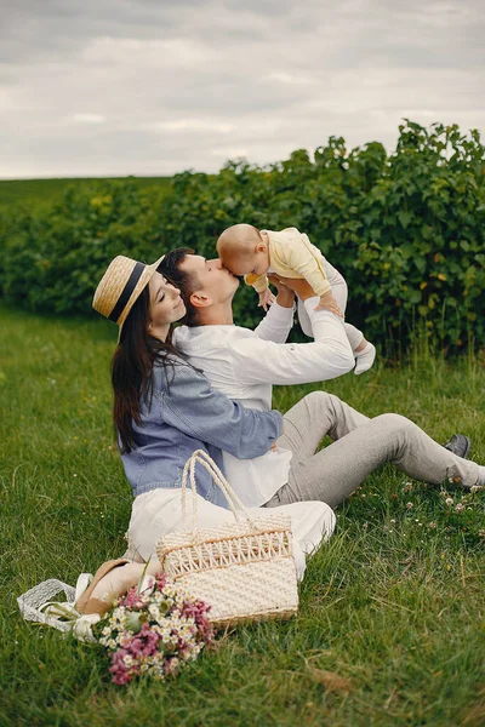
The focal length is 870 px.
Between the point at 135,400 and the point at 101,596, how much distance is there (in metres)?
0.78

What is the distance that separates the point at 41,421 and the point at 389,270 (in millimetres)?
2674

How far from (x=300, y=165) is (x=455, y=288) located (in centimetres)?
168

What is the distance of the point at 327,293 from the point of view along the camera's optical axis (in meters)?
3.78

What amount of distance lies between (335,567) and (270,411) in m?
0.70

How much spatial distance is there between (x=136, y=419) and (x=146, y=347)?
0.97 ft

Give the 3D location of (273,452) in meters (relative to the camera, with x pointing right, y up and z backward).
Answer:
(0.13, -0.38, -3.73)

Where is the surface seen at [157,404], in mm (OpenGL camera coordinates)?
(-343, -163, -3479)

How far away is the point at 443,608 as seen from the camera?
3.11 m

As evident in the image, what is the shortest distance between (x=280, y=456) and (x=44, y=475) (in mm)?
1720

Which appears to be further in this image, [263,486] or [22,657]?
[263,486]

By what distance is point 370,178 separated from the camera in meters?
6.50

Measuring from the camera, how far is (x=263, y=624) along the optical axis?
3113 millimetres

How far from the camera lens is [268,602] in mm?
3020

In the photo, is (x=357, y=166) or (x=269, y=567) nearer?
(x=269, y=567)

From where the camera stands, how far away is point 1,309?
12688 mm

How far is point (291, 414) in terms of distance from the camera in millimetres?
4121

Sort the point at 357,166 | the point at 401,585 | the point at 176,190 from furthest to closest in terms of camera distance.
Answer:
the point at 176,190 → the point at 357,166 → the point at 401,585

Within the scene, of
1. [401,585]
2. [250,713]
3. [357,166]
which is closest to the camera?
[250,713]

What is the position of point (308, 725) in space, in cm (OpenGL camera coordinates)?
(19, -106, -254)

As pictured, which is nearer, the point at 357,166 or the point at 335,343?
the point at 335,343

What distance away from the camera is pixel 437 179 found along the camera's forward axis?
5.95 meters

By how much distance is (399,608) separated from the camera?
124 inches
